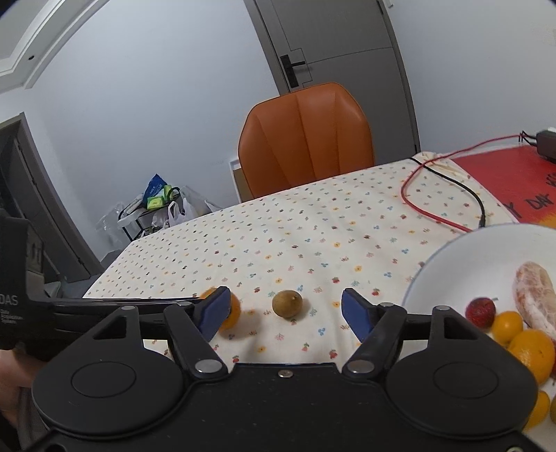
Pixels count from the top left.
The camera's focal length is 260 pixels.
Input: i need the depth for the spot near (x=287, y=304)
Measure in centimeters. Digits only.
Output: 22.5
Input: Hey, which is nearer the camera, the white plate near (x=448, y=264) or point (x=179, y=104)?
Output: white plate near (x=448, y=264)
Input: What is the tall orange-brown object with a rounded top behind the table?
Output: A chair back
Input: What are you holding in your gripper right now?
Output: Nothing
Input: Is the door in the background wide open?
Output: No, the door in the background is closed.
